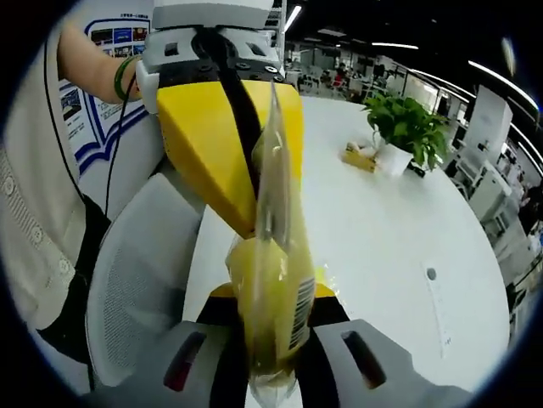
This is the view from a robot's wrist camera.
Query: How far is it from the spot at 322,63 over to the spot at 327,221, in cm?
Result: 570
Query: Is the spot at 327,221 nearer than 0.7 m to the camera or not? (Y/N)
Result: Y
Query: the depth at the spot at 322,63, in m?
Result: 4.05
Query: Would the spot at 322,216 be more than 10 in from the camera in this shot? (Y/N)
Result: Y
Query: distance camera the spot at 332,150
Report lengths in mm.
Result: 706
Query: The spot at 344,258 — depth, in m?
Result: 0.37
